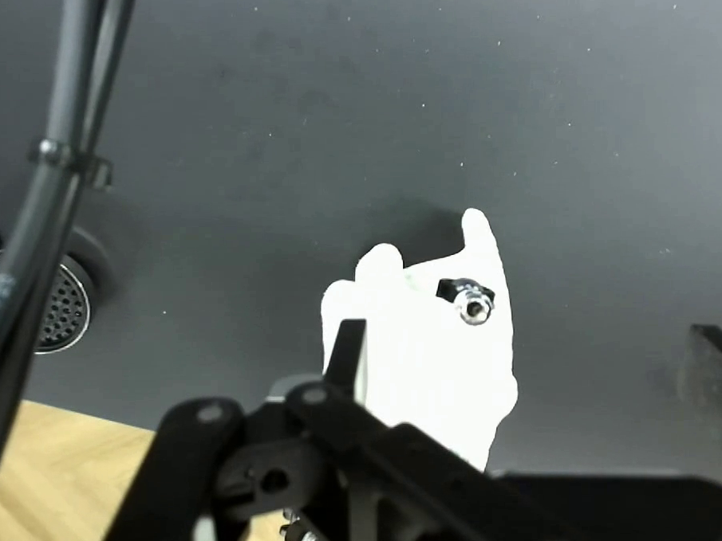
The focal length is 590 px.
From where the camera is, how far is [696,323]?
535 mm

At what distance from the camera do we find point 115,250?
0.501m

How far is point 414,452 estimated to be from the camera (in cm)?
9.1

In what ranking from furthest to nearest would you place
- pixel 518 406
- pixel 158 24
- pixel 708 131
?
pixel 518 406
pixel 708 131
pixel 158 24

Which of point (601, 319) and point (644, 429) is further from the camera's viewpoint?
point (644, 429)

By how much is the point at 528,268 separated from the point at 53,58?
0.401m

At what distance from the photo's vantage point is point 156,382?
1.822ft

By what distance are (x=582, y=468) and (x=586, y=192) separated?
31.3 cm

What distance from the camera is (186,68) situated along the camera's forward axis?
1.451 ft

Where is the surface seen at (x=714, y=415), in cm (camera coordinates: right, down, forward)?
(8.6, 3.6, 13.6)

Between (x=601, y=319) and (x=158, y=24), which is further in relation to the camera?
(x=601, y=319)

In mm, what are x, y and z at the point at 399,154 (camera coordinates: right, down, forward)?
(31, -93, 468)

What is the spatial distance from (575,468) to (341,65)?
47.0 centimetres

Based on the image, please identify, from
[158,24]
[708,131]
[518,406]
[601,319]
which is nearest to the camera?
[158,24]

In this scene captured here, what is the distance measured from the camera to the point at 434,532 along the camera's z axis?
0.078m

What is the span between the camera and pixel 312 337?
0.537 m

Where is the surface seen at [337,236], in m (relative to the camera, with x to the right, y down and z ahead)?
(-0.019, -0.029, 0.496)

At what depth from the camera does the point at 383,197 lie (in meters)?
0.482

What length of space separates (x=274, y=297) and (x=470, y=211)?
0.617 feet

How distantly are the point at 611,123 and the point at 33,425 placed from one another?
1.443 metres

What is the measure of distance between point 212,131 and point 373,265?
0.161m

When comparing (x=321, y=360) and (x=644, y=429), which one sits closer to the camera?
(x=321, y=360)

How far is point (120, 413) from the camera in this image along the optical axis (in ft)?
1.865
